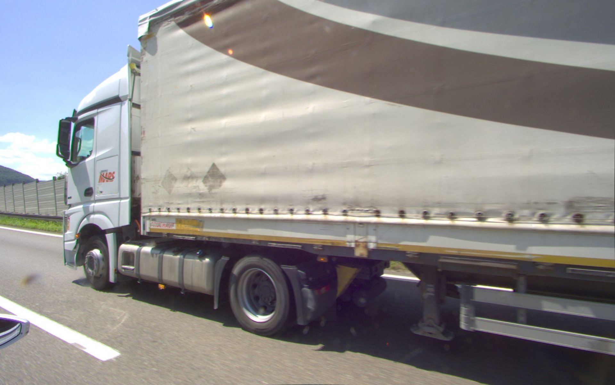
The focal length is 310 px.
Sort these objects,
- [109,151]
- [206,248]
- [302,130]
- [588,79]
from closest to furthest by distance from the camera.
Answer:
[588,79] → [302,130] → [206,248] → [109,151]

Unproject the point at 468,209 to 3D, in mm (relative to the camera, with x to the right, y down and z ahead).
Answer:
(1267, 80, 2475)

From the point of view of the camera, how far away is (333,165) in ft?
10.0

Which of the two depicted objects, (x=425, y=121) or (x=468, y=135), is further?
(x=425, y=121)

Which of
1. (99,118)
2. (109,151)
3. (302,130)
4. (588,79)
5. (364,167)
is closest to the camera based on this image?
(588,79)

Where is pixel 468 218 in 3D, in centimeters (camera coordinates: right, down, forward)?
(127, 15, 247)

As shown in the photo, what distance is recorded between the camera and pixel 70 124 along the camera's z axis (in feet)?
17.8

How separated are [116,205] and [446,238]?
488cm

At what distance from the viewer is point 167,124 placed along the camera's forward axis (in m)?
4.27

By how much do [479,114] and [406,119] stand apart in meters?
0.56

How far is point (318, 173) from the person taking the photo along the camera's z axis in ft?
10.2

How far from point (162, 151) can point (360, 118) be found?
2860 millimetres

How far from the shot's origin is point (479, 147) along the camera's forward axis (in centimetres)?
245

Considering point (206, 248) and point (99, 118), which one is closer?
point (206, 248)

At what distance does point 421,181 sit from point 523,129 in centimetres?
79

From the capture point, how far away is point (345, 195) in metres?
3.00

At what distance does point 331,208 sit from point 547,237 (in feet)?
5.51

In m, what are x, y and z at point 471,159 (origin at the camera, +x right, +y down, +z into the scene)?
(1.27, -0.29, 2.46)

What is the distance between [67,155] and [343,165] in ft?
16.7

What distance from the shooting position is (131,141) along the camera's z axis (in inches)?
192

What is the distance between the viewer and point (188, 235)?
405 centimetres

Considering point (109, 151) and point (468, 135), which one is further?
point (109, 151)

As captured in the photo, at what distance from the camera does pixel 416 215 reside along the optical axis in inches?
105
